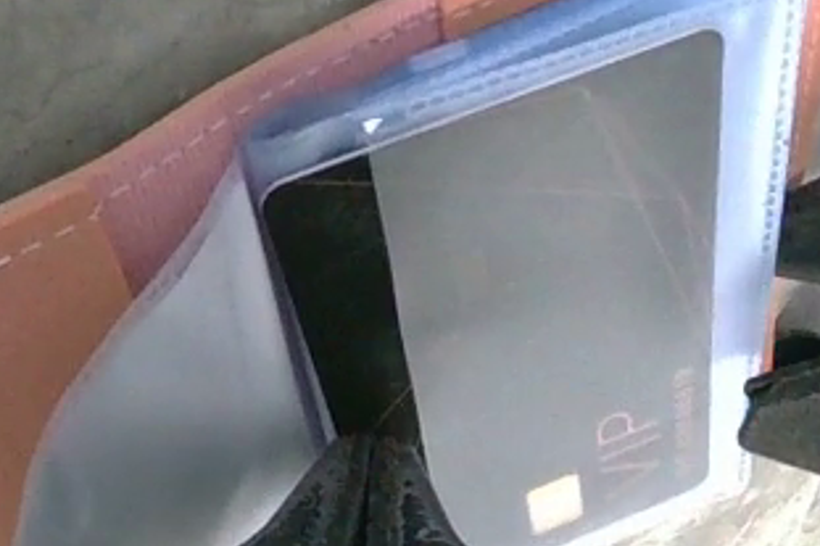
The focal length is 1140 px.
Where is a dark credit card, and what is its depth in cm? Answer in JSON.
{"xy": [494, 254], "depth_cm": 13.6}
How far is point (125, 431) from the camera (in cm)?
12.2
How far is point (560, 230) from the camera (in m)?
0.14
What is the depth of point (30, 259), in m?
0.11
